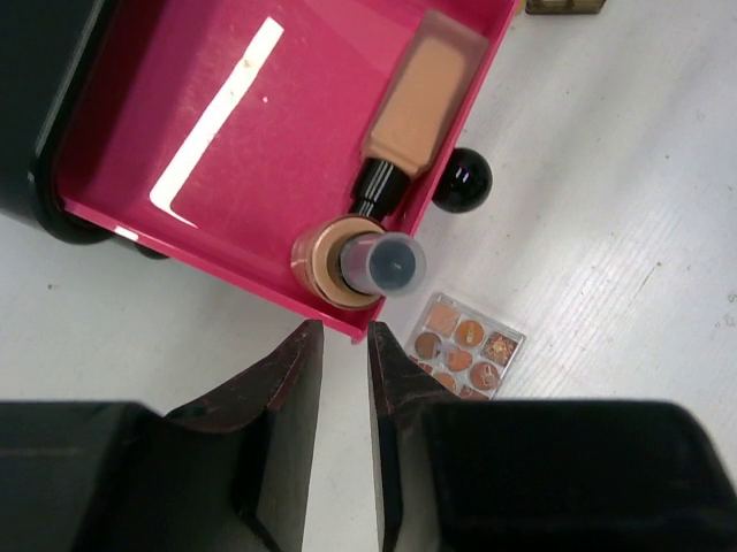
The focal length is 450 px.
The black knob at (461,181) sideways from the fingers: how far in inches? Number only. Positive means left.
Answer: -2.0
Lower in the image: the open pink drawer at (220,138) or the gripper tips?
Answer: the gripper tips
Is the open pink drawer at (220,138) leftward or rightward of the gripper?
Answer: left
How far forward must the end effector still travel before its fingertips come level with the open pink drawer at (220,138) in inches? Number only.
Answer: 4.2
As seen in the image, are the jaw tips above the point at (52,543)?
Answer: yes
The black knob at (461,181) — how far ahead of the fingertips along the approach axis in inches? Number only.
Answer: 3.2
